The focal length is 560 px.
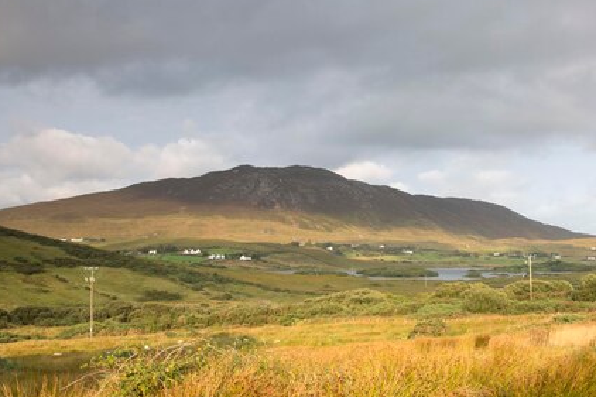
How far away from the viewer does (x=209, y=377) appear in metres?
5.74

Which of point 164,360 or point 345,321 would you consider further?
point 345,321

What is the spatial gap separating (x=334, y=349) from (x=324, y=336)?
552 inches

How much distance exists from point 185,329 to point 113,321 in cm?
1583

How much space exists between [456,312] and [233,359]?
42999 mm

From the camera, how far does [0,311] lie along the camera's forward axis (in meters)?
79.7

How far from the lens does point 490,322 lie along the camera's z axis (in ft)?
117

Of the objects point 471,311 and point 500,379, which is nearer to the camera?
point 500,379

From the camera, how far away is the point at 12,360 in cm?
2830

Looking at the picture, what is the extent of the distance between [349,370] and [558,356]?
12.0 feet

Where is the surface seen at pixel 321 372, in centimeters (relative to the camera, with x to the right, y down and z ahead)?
(33, 239, 765)

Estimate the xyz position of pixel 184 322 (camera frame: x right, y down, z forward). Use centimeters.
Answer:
(-1176, 1302, 5932)

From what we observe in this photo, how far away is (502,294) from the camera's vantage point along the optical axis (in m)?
54.0

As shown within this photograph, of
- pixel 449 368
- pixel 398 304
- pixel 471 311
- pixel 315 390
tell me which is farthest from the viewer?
pixel 398 304

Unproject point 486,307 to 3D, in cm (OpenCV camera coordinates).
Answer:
(1668, 966, 4850)

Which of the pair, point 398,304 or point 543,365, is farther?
point 398,304

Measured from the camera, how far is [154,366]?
6.99 meters

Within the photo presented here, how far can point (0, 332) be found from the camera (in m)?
57.7

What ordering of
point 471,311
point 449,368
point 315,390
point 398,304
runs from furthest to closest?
point 398,304 > point 471,311 > point 449,368 > point 315,390

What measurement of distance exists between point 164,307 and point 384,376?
70.4 metres

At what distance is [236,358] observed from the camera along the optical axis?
7399 millimetres

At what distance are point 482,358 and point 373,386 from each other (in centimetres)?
278

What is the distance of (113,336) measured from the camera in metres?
50.4
